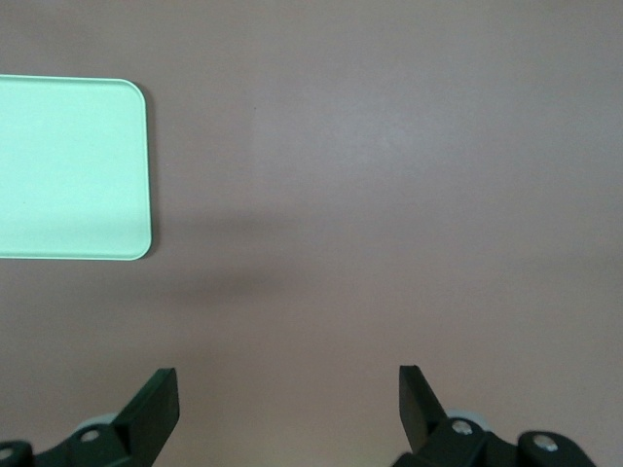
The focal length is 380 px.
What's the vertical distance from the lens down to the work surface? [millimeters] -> around 577 millimeters
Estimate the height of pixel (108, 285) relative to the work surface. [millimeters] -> around 0 millimeters
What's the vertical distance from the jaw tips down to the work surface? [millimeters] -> around 425 millimeters
